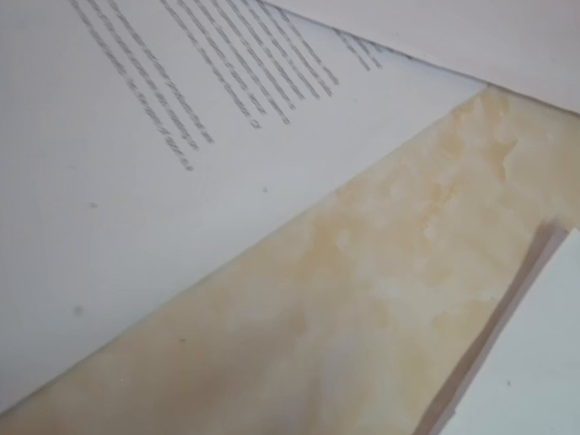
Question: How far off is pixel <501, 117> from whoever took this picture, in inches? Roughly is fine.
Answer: 8 inches

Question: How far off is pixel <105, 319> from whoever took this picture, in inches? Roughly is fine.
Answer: 5 inches

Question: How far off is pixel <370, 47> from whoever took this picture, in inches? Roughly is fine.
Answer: 8 inches

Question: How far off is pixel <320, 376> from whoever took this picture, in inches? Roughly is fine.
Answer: 6 inches

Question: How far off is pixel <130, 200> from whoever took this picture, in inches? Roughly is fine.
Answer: 6 inches

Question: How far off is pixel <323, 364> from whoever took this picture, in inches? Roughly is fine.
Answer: 6 inches

